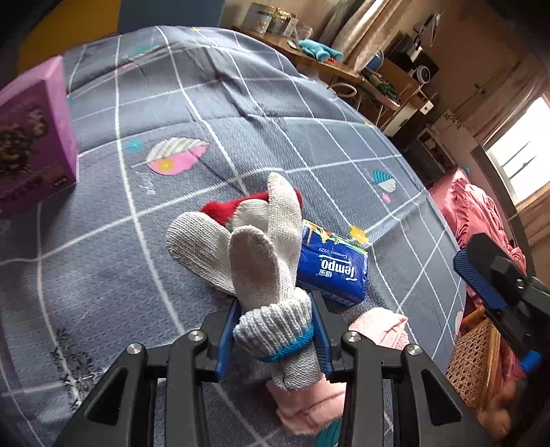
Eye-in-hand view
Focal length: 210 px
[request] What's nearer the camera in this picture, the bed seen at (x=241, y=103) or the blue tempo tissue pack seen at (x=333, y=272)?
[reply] the blue tempo tissue pack
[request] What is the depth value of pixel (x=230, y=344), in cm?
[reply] 8.4 centimetres
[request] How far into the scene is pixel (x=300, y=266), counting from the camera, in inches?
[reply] 6.2 inches
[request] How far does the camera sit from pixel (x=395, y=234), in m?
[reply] 0.266 metres
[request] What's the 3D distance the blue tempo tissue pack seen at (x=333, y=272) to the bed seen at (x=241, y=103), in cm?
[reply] 26.3 centimetres
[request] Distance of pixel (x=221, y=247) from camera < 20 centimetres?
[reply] yes
